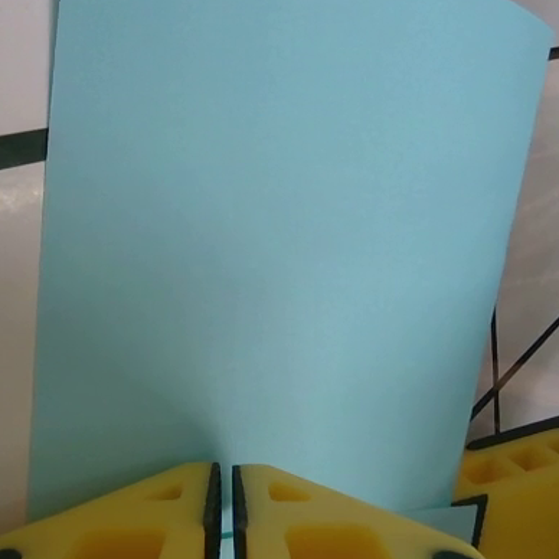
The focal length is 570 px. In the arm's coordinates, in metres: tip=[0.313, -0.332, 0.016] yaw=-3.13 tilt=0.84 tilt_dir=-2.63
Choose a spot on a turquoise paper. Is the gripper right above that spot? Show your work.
Turquoise paper: at (294, 113)
Going straight down, the gripper lands at: (199, 476)
Offset right in the image: about 0.016 m
Offset up in the image: about 0.062 m
Image right, in the arm's axes = (cos(yaw), sin(yaw)) = (cos(-3.13), sin(-3.13)) = (-1.000, -0.012)
Image up, in the arm's axes = (-sin(yaw), cos(yaw)) = (0.012, -1.000)
Move = offset right * image right + offset up * image up = 0.016 * (-1.000, -0.012) + 0.062 * (0.012, -1.000) = (-0.015, -0.062) m
Target = tip + move = (0.313, -0.332) + (-0.015, -0.062) = (0.298, -0.394) m
Length of the move = sqrt((-0.015)^2 + (-0.062)^2) = 0.064 m
Lined up (within 0.02 m)? 0.064 >= 0.02, so no
